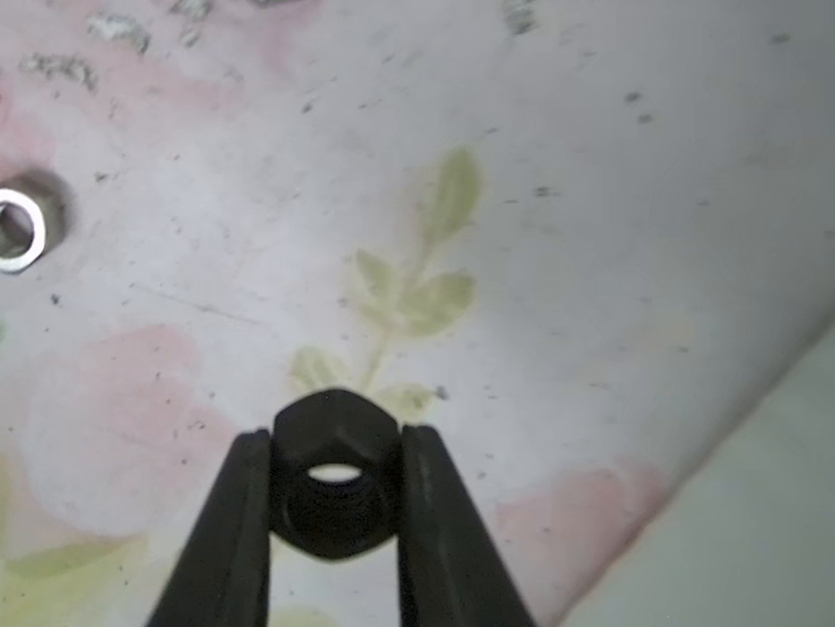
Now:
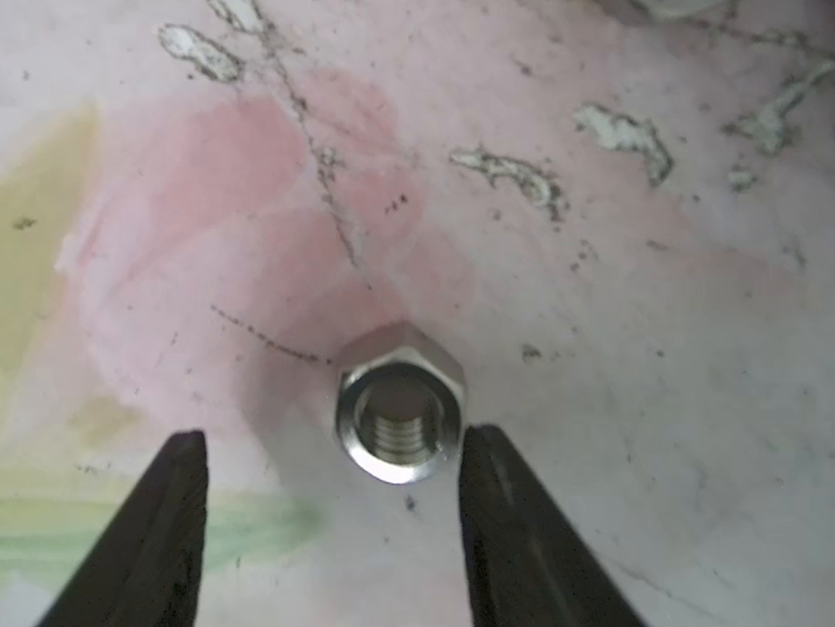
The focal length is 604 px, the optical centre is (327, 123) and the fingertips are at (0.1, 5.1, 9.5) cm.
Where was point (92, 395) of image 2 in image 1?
out of view
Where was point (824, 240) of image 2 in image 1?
[247, 63]
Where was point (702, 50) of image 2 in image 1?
out of view
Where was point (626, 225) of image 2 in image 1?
[133, 82]
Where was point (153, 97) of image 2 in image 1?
out of view
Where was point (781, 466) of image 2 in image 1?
[269, 210]
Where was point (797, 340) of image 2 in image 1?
[251, 128]
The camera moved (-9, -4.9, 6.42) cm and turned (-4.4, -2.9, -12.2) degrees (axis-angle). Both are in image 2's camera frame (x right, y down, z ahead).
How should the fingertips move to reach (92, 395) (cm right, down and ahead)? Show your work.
Match in image 1: out of view, so can't triangulate
Estimated depth: about 11.4 cm
Right of the camera: about -4.4 cm
Down from the camera: about 4.8 cm
Offset = (right, down, depth) - fingertips = (-4.4, 4.8, 11.4) - (0.1, 5.1, 9.5) = (-4.5, -0.3, 1.9) cm
Is that point where the fingertips would close? no
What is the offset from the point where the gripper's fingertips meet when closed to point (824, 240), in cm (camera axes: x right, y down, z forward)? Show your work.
Match in image 1: (247, 63)
Lens distortion: small
Without the rotation = (247, 63) rotated by (4.4, 2.9, 12.2) degrees = (296, 4)
Shift in x = 296 - 824 = -528 px
Pixels from centre = 296 - 327 = -31 px
Depth = (focal length * move right - pixels from centre * move ahead) / shift = (604 * (-9) - (-31) * 6.42) / (-528) = (-5436 - (-199.02)) / (-528) = -5236.98 / (-528) = 9.9 cm
Right of the camera = (x - centre x) * depth / focal length = (824 - 327) * 9.9 / 604 = 8.1 cm
Down from the camera = (y - centre y) * depth / focal length = (240 - 123) * 9.9 / 604 = 1.9 cm
Offset = (right, down, depth) - fingertips = (8.1, 1.9, 9.9) - (0.1, 5.1, 9.5) = (8.0, -3.2, 0.4) cm
Is that point where the fingertips would close? no
